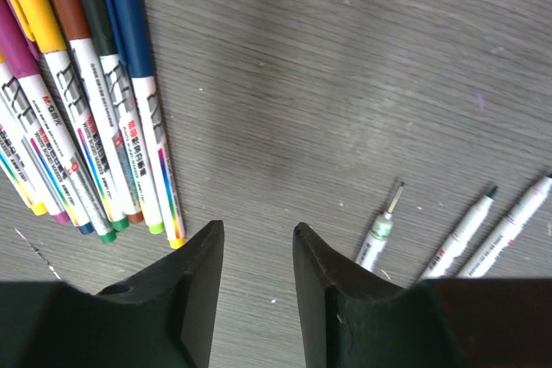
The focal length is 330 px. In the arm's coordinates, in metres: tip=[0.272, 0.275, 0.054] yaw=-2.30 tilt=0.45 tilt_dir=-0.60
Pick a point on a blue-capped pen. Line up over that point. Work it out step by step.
Blue-capped pen: pixel (150, 107)
Going straight down, the gripper lands at: (261, 189)
Error right in the picture ≈ -0.053 m
Error up in the picture ≈ 0.048 m
Picture right, in the arm's axes = (cos(yaw), sin(yaw)) = (cos(-2.30), sin(-2.30)) = (-0.666, -0.746)
Picture up, in the arm's axes = (-sin(yaw), cos(yaw)) = (0.746, -0.666)
Move = error right × picture right + error up × picture up = -0.053 × (-0.666, -0.746) + 0.048 × (0.746, -0.666) = (0.071, 0.008) m
Goal = tip + move = (0.272, 0.275) + (0.071, 0.008) = (0.343, 0.283) m
Distance to move = √(0.071² + 0.008²) = 0.071 m
Lined up already (within 0.02 m)? 0.071 ≥ 0.02, so no
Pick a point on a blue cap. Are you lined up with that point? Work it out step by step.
Blue cap: pixel (136, 24)
Going straight down, the gripper lands at: (261, 189)
Error right in the picture ≈ -0.053 m
Error up in the picture ≈ 0.084 m
Picture right, in the arm's axes = (cos(yaw), sin(yaw)) = (cos(-2.30), sin(-2.30)) = (-0.666, -0.746)
Picture up, in the arm's axes = (-sin(yaw), cos(yaw)) = (0.746, -0.666)
Move = error right × picture right + error up × picture up = -0.053 × (-0.666, -0.746) + 0.084 × (0.746, -0.666) = (0.098, -0.016) m
Goal = tip + move = (0.272, 0.275) + (0.098, -0.016) = (0.370, 0.259) m
Distance to move = √(0.098² + (-0.016)²) = 0.099 m
Lined up (within 0.02 m)? 0.099 ≥ 0.02, so no
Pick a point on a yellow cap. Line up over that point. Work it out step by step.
Yellow cap: pixel (31, 17)
Going straight down, the gripper lands at: (261, 189)
Error right in the picture ≈ -0.100 m
Error up in the picture ≈ 0.086 m
Picture right, in the arm's axes = (cos(yaw), sin(yaw)) = (cos(-2.30), sin(-2.30)) = (-0.666, -0.746)
Picture up, in the arm's axes = (-sin(yaw), cos(yaw)) = (0.746, -0.666)
Move = error right × picture right + error up × picture up = -0.100 × (-0.666, -0.746) + 0.086 × (0.746, -0.666) = (0.131, 0.017) m
Goal = tip + move = (0.272, 0.275) + (0.131, 0.017) = (0.403, 0.292) m
Distance to move = √(0.131² + 0.017²) = 0.132 m
Lined up already (within 0.02 m)? 0.132 ≥ 0.02, so no
